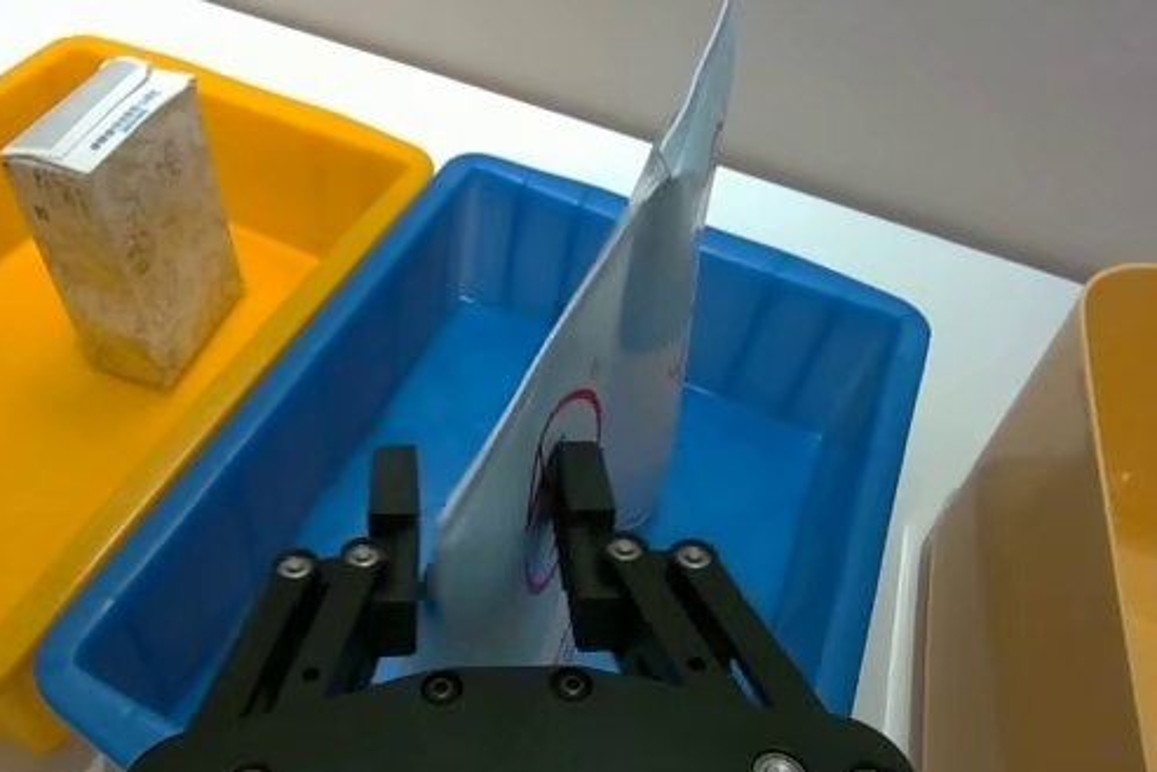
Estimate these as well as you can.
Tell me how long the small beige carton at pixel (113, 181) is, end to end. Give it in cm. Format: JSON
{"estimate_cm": 10.5}
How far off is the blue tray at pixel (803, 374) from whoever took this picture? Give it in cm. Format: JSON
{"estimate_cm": 34.1}
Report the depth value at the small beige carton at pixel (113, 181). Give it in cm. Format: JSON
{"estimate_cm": 28.8}
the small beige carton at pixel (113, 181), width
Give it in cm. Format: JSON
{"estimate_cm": 6.6}
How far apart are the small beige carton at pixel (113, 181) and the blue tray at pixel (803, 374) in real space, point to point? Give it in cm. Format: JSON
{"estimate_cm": 25.0}
